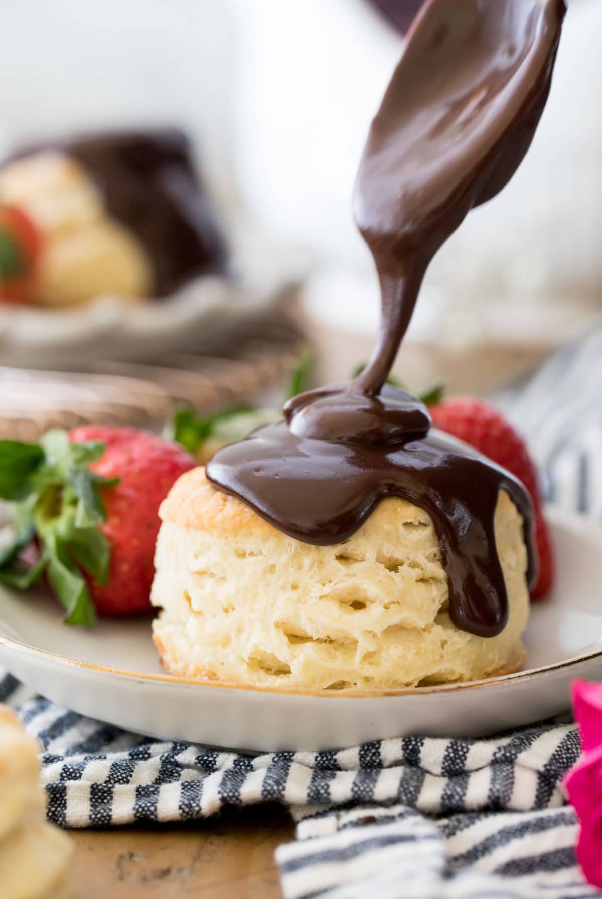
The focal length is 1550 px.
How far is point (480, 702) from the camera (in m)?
0.233
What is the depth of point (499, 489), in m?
0.252
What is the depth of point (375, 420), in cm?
24.9
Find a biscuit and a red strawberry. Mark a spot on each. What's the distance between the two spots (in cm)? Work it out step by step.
Biscuit: pixel (321, 598), depth ≈ 24.0 cm
Red strawberry: pixel (506, 456), depth ≈ 29.7 cm
Offset across the image ≈ 4.2 cm
Depth offset = 29.7 - 24.0 = 5.7 cm
Distance = sqrt(offset across the image^2 + depth offset^2) = sqrt(4.2^2 + 5.7^2) = 7.1 cm
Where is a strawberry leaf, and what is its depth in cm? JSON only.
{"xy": [69, 587], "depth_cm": 27.5}
